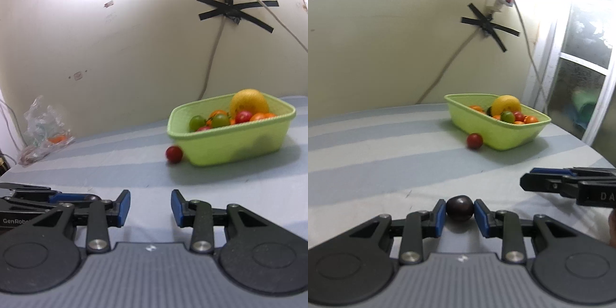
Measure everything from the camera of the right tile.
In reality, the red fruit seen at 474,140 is 2.6 cm wide.
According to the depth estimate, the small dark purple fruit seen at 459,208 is 14.3 cm from the camera.
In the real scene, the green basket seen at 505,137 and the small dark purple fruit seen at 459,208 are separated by 15.6 cm, point to point.
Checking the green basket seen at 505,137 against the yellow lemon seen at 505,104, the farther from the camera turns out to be the yellow lemon.
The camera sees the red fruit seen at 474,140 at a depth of 27.2 cm.
